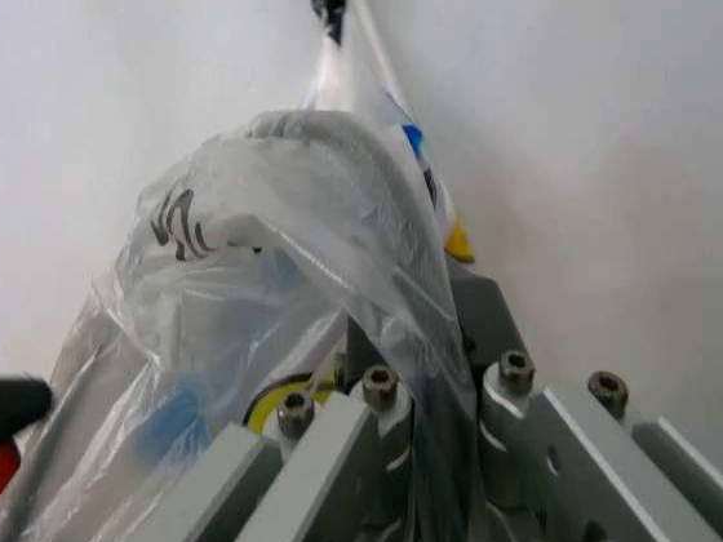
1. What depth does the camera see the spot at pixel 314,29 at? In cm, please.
43.8 centimeters from the camera.
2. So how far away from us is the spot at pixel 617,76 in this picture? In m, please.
Its depth is about 0.356 meters.
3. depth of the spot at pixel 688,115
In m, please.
Somewhere near 0.344 meters.
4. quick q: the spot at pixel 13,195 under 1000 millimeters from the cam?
yes
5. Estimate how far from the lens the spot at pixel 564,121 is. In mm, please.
Close to 376 millimeters.
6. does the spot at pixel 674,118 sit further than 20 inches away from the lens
no
